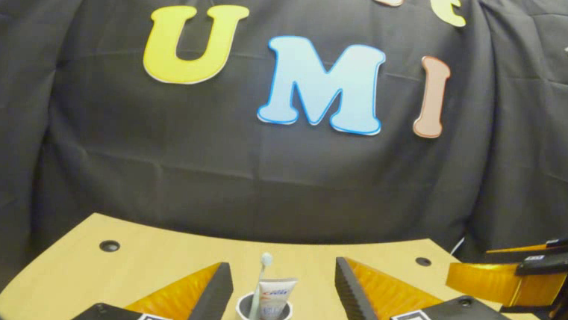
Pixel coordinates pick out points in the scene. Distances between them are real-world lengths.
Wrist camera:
Q: From the spot at pixel <264, 234>, how far is the spot at pixel <321, 280>?
A: 318 mm
Q: From the spot at pixel <316, 279>, how far is the spot at pixel <213, 96>?
A: 687 mm
Q: From the spot at pixel <419, 293>, how far is the spot at pixel <460, 117>?
A: 1058 mm
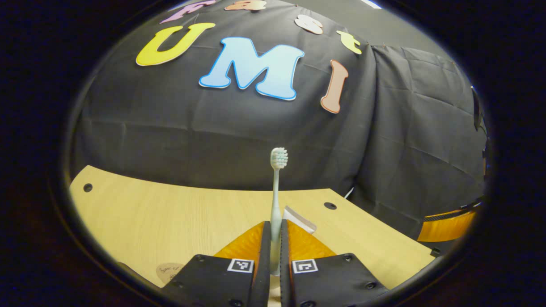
Q: From the spot at pixel <177, 105>, how far is the spot at pixel <276, 59>?
A: 477 mm
Q: From the spot at pixel <243, 100>, how far is the spot at pixel <383, 188>?
A: 973 mm
Q: From the spot at pixel <304, 246>, how far is the spot at pixel <341, 233>?
A: 391 mm
